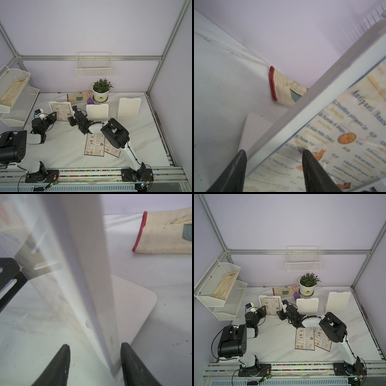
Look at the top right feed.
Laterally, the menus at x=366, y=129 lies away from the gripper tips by 0.072 m to the right.
